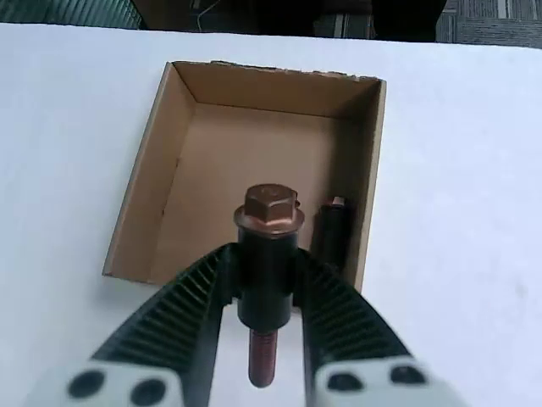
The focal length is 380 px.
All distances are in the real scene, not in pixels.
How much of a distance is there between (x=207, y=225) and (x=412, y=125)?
0.564 ft

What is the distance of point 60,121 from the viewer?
335mm

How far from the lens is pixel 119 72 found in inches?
13.57

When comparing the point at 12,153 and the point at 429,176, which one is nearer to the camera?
the point at 429,176

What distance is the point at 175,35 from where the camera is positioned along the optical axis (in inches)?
13.76

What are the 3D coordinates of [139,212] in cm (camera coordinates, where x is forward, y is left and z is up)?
(25.7, 9.4, -0.6)

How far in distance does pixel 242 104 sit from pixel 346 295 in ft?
0.757

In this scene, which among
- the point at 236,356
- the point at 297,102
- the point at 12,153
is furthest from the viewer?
the point at 12,153

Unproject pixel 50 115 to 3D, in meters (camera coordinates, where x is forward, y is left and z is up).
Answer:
(0.339, 0.202, 0.078)

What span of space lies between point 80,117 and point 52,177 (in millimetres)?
58

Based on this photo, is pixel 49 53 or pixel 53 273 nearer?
pixel 53 273

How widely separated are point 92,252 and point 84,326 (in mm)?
54

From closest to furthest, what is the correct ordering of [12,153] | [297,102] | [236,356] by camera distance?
[236,356] → [297,102] → [12,153]

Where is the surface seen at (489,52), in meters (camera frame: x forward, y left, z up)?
(0.301, -0.165, 0.118)

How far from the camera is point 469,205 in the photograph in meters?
0.267

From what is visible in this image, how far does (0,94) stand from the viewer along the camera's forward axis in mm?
355

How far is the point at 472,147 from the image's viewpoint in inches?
11.02

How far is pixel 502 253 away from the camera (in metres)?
0.254

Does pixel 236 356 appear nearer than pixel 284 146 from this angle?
Yes

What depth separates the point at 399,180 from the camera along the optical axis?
0.279 metres

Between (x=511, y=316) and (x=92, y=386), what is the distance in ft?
0.824

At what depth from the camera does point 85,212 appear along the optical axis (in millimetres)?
303

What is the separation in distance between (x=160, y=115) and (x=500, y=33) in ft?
3.647
